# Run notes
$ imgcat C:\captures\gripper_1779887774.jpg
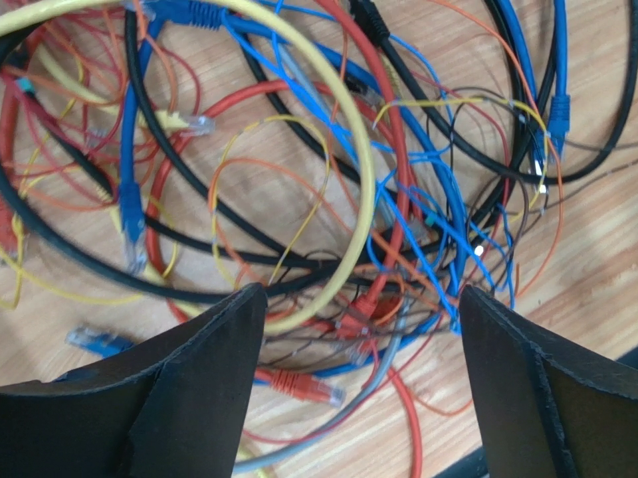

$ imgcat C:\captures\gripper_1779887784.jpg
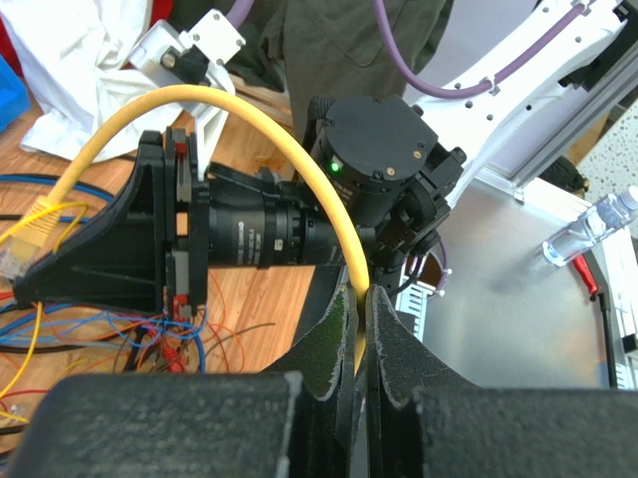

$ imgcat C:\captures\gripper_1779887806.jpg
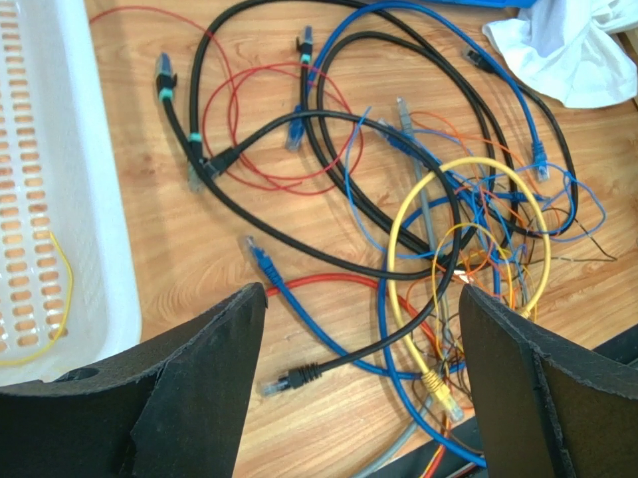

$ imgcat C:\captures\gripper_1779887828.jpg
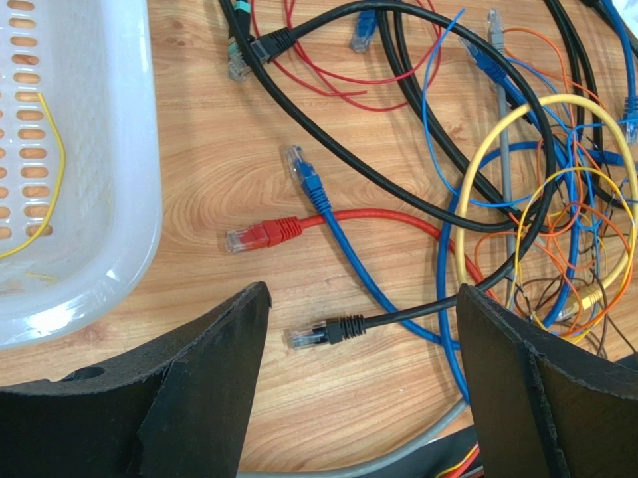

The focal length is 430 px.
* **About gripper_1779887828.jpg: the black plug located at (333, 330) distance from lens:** 24.5 cm.
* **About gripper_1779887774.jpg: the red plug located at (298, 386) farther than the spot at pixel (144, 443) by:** 18.0 cm.
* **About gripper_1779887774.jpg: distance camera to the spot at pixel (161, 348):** 9.2 cm.
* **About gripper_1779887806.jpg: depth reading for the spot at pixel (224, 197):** 31.8 cm.
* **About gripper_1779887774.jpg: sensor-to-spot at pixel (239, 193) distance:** 25.9 cm.
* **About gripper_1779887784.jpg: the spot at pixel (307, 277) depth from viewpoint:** 57.8 cm.
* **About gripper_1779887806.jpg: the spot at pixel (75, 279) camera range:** 29.9 cm.
